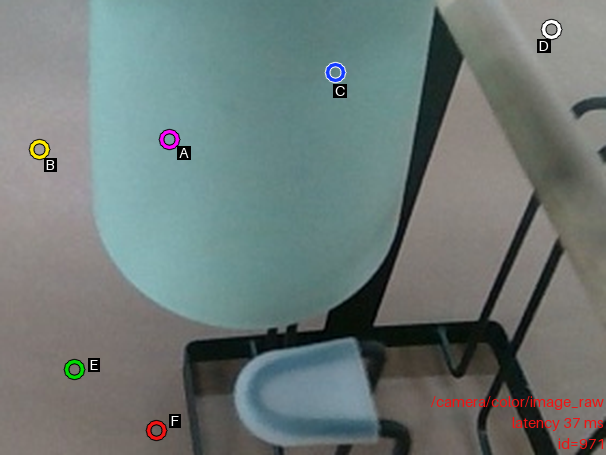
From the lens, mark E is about 32.1 centimetres away.
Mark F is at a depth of 30.7 centimetres.
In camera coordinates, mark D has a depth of 53.5 centimetres.
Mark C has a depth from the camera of 13.3 centimetres.
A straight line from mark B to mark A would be 28.4 centimetres long.
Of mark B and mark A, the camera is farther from mark B.
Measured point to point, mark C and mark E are 22.6 centimetres apart.
